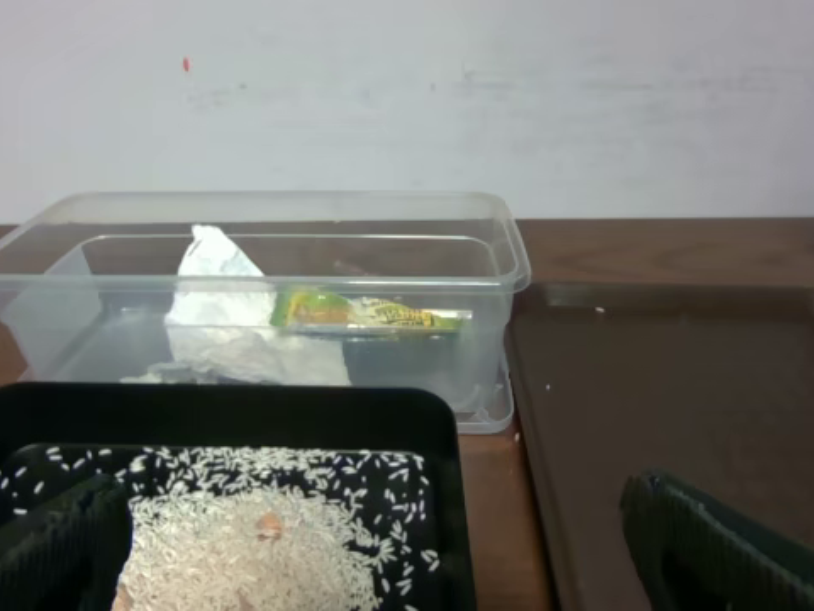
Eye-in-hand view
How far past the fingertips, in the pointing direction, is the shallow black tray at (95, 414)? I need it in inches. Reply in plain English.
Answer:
The forward distance from the fingertips along the gripper's axis to the shallow black tray at (95, 414) is 7.5 in.
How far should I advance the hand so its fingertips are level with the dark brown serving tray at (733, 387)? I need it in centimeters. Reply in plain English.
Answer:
Along the gripper's pointing direction, the dark brown serving tray at (733, 387) lies ahead of the fingertips by 23.2 cm.
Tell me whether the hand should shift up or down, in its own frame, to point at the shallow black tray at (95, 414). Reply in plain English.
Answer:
To aim directly at the shallow black tray at (95, 414), the end effector must shift, in its own frame, down.
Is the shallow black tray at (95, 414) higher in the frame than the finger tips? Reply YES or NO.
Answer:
YES.
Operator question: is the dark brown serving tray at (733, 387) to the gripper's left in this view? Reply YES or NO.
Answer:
NO.
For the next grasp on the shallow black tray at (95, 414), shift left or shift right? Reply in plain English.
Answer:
To center on the shallow black tray at (95, 414), the arm must translate left.
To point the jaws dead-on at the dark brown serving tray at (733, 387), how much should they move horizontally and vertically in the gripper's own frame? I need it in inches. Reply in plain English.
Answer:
To line the gripper up with the dark brown serving tray at (733, 387) in its own frame, it should move 9.4 in to the right and 5.3 in down.
